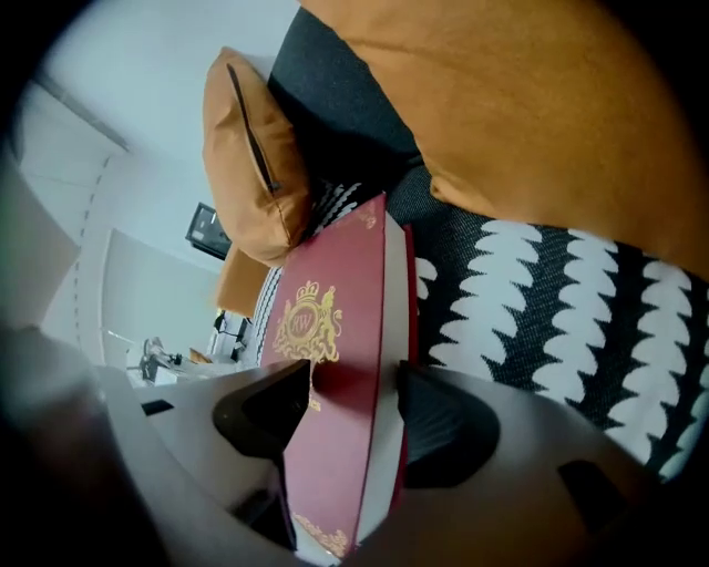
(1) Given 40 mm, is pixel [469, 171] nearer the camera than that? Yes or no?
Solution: No.
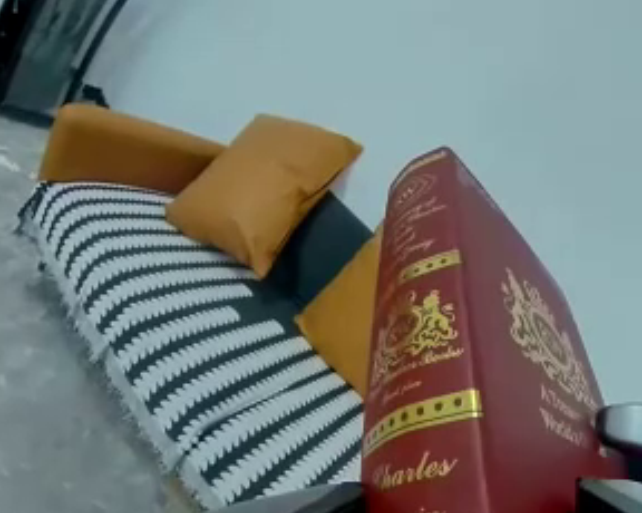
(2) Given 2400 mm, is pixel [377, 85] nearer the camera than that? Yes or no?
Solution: Yes.
